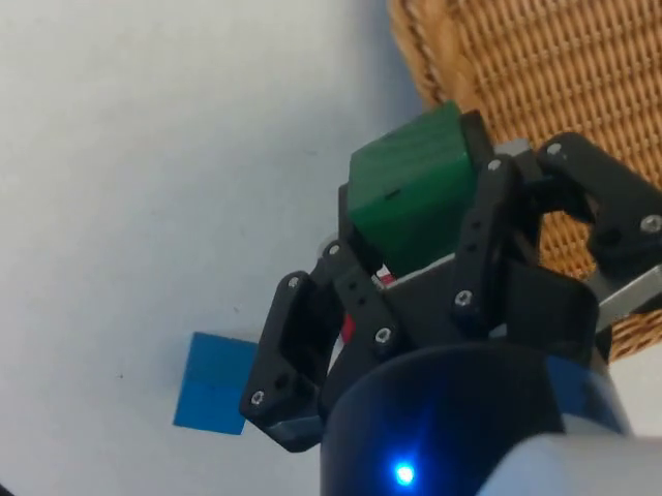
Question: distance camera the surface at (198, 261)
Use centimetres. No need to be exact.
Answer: Roughly 43 cm.

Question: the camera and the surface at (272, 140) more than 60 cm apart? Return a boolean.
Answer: false

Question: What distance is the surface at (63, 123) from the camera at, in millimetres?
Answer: Somewhere near 369 mm.

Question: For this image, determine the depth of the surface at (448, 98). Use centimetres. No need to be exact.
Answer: About 30 cm.

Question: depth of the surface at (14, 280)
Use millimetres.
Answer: Looks like 434 mm.

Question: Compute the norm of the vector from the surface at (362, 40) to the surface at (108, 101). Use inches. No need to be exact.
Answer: They're about 6 in apart.

